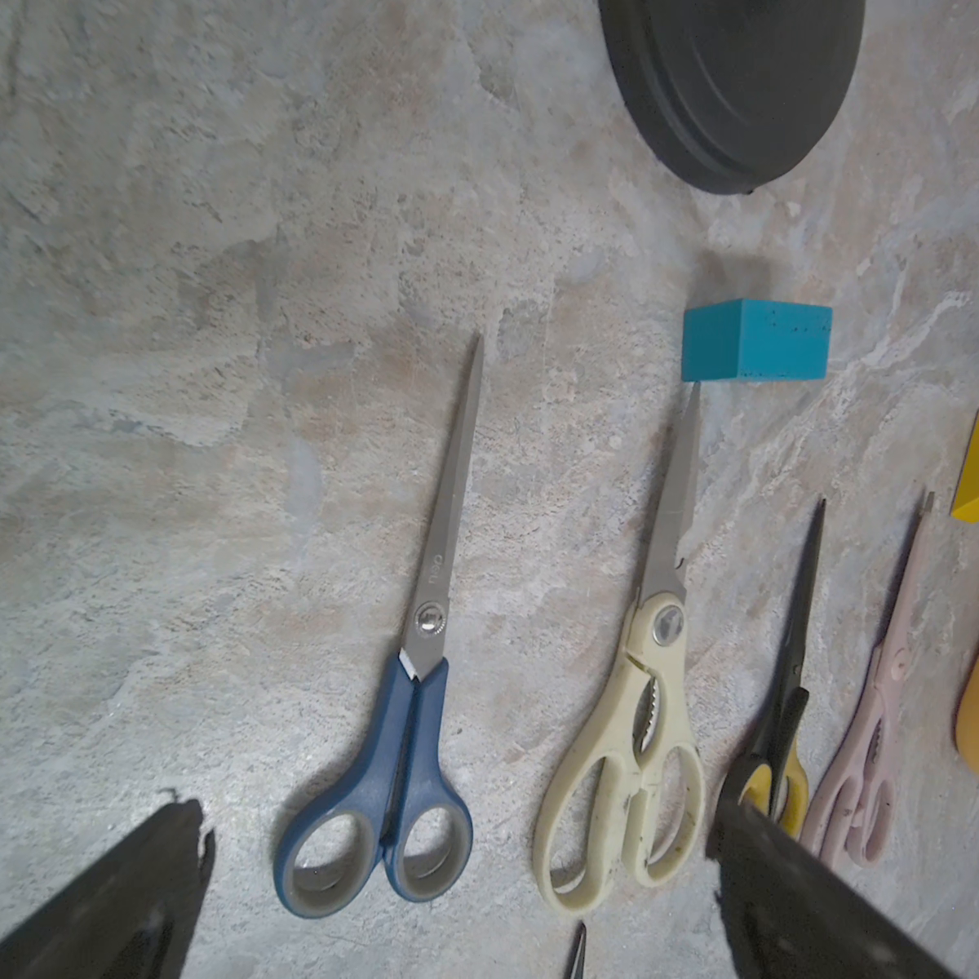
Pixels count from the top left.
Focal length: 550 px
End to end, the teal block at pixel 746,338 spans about 5.4 cm.
